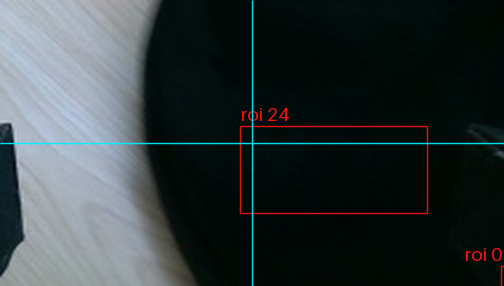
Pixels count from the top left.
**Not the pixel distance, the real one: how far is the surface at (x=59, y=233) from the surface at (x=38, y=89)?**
Around 2.3 inches

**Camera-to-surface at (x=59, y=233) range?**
Around 7.4 inches

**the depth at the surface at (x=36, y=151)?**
Around 7.5 inches

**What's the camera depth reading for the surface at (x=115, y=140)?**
Around 8.0 inches

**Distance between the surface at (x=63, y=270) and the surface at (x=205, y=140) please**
Around 2.9 inches

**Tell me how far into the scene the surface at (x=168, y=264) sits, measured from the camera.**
Around 7.8 inches

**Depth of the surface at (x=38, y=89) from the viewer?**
Around 7.8 inches

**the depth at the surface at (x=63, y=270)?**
Around 7.3 inches

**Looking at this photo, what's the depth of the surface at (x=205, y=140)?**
Around 6.7 inches

